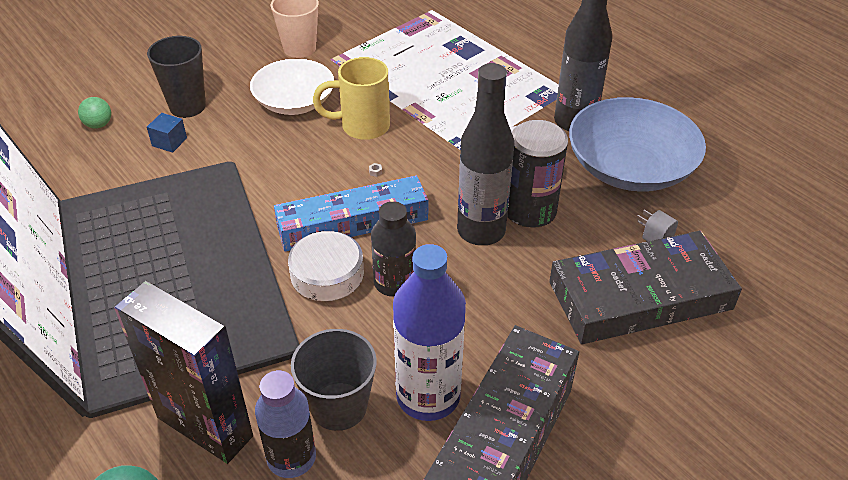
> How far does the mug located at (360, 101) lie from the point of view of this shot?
Roughly 1149 mm from the viewpoint.
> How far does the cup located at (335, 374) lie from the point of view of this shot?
Roughly 903 mm from the viewpoint.
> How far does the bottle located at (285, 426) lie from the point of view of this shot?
Roughly 779 mm from the viewpoint.
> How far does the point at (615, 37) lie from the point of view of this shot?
Roughly 1372 mm from the viewpoint.
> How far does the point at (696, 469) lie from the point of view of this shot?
Roughly 848 mm from the viewpoint.
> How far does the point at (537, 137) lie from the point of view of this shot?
Roughly 1007 mm from the viewpoint.
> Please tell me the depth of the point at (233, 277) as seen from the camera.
The depth is 1003 mm.
